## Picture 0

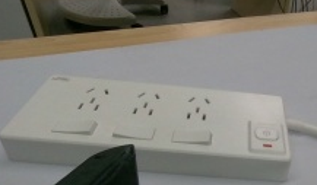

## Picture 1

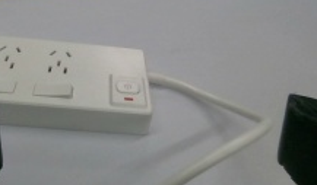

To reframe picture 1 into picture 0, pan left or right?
Left
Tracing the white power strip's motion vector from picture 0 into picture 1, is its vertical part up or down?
Up
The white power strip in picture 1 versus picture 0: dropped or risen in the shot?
Risen
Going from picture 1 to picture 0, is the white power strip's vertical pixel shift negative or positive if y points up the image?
Negative
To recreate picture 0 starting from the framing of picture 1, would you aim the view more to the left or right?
Left
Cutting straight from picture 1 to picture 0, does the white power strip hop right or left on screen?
Right
